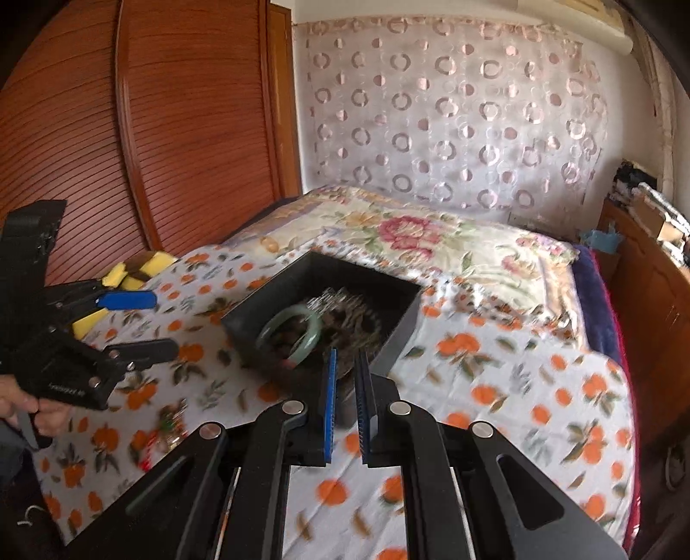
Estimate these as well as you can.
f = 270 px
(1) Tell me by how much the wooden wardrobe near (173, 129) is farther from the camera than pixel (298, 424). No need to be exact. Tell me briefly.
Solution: It's 580 mm deeper.
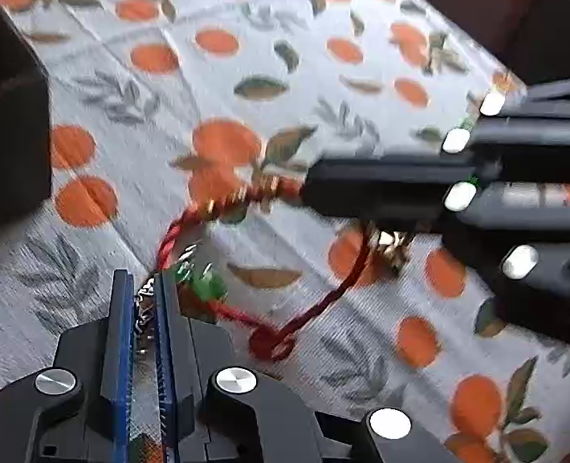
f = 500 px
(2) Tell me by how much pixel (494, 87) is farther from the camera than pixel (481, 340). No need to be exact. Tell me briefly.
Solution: It's 108 mm deeper.
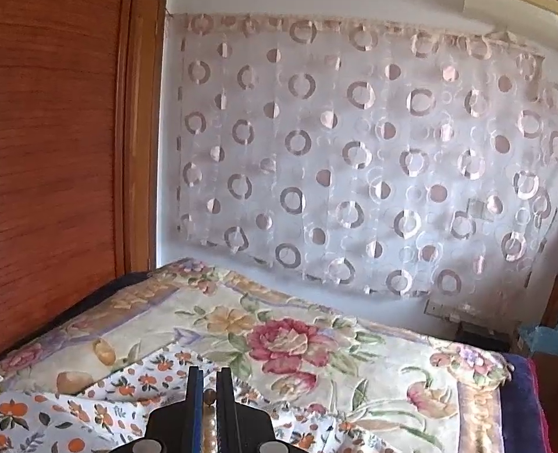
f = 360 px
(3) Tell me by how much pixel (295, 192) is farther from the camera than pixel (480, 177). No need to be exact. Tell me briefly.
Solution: It's 347 mm deeper.
